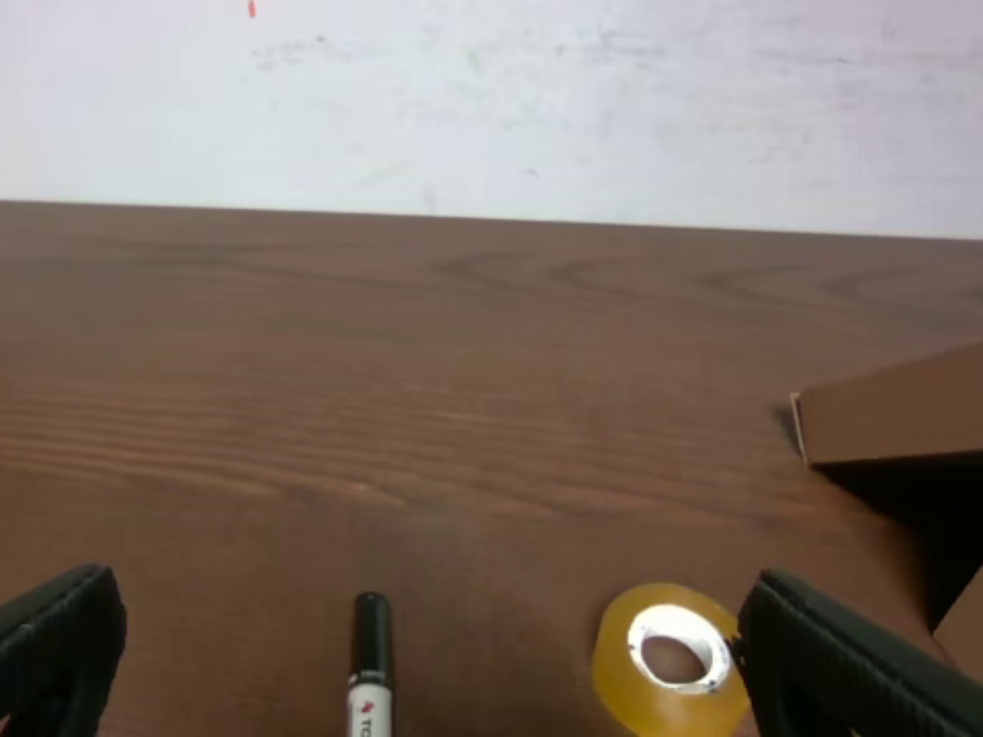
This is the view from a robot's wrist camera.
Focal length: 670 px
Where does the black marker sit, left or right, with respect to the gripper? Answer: Left
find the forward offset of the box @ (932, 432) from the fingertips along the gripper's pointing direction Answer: Roughly 15.0 cm
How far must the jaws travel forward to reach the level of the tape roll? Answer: Roughly 7.9 cm
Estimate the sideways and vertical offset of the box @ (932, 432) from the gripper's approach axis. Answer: Right by 19.9 cm and down by 6.3 cm
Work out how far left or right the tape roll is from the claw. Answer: Right by 7.9 cm
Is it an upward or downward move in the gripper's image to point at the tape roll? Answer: Down
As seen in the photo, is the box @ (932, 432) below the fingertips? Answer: No
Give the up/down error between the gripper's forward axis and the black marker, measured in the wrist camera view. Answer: Down by 12.5 cm
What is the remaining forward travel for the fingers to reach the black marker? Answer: Roughly 11.3 cm
